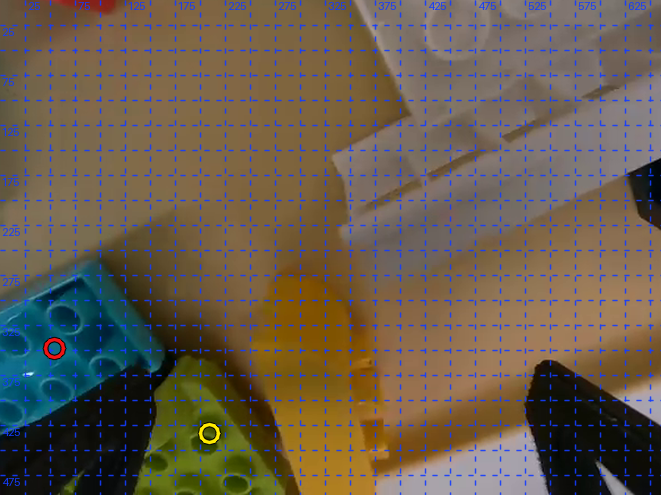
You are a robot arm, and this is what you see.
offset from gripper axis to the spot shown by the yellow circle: left 3.6 centimetres / down 2.9 centimetres
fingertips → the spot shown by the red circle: 7.7 centimetres
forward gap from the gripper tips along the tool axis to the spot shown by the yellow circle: 1.2 centimetres
